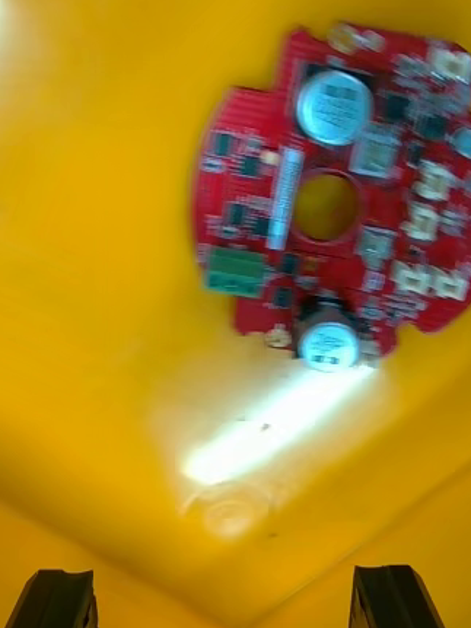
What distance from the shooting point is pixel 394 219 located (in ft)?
0.52

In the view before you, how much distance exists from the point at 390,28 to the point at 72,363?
0.13 metres

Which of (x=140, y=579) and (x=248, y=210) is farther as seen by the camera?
(x=140, y=579)

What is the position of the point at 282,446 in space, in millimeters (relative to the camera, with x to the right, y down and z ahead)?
(17, 47, 204)

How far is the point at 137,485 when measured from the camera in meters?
0.20

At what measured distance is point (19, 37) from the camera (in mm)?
136

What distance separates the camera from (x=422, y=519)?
0.742 feet

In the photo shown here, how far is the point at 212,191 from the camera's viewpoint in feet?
0.51

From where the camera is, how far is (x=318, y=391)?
7.69 inches

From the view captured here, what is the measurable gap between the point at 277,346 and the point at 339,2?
0.10m

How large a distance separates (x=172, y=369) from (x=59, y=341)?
0.04 meters

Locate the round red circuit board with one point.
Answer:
(359, 194)

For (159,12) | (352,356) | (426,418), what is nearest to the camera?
(159,12)

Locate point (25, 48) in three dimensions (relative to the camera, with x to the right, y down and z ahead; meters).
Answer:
(-0.051, -0.064, 0.137)

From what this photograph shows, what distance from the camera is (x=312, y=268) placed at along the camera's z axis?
16.4 cm

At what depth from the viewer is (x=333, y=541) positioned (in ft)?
0.76

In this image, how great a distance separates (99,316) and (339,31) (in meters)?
0.10

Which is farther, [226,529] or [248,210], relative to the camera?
[226,529]
